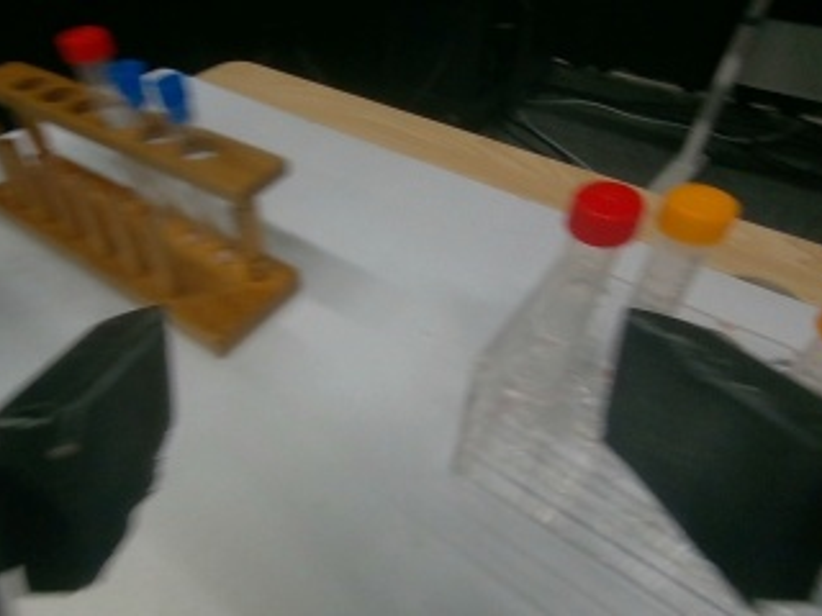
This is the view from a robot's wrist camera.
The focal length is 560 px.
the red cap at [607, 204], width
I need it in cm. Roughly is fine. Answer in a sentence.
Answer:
The red cap at [607, 204] has a width of 2 centimeters.
